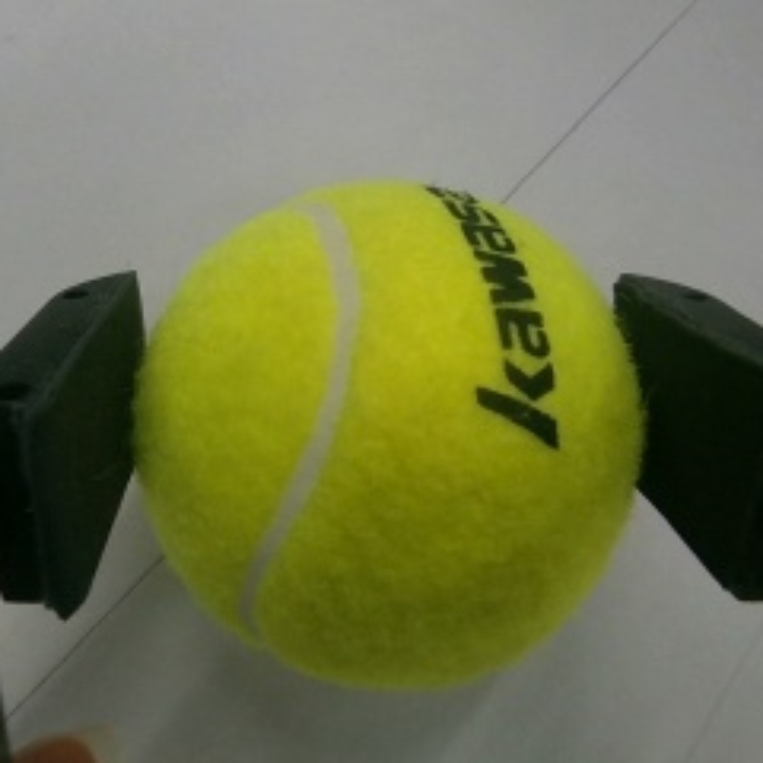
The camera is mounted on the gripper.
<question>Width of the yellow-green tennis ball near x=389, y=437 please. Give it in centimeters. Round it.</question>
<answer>approx. 6cm</answer>
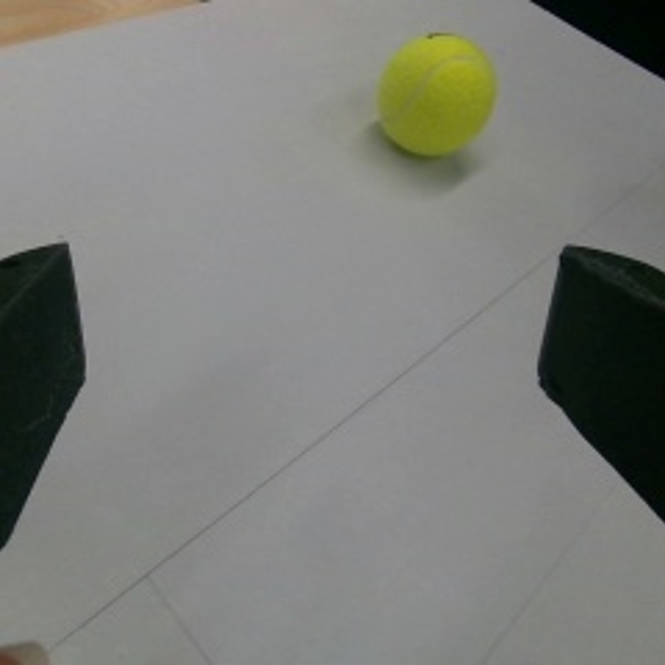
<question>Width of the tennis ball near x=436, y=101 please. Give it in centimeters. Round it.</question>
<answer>approx. 6cm</answer>
